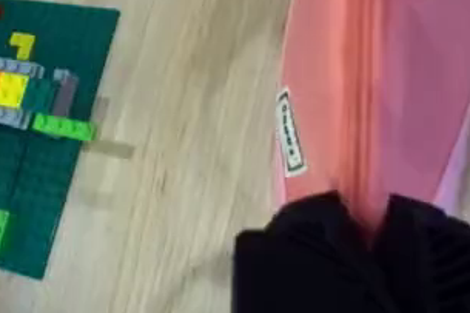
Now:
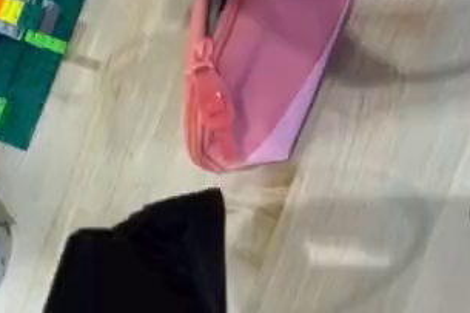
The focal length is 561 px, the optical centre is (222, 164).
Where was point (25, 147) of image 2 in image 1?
[40, 274]
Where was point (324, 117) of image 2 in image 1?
out of view
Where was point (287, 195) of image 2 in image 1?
hidden
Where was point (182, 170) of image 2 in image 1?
hidden
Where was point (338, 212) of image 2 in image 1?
out of view
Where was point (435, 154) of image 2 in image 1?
out of view
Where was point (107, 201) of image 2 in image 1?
out of view
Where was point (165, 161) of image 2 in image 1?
hidden
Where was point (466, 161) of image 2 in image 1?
out of view
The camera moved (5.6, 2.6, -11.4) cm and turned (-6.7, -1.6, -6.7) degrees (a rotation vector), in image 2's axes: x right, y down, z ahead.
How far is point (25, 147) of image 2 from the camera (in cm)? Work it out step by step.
Same point in image 1: (40, 274)
Lens distortion: small
Corrected for the turn = (40, 274) rotated by (6.7, 1.6, 6.7) degrees = (52, 186)
Parallax in y = 186 - 147 = 39 px
Pixels from centre = 186 - 164 = 22 px
Depth = (focal length · move down - pixels from centre · move ahead) / parallax = (561 · 2.6 - 22 · (-11.4)) / 39 = (1458.6 - (-250.8)) / 39 = 1709.4 / 39 = 43.8 cm
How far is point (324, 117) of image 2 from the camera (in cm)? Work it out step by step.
Same point in image 1: out of view, so can't triangulate
Depth ≈ 37.0 cm
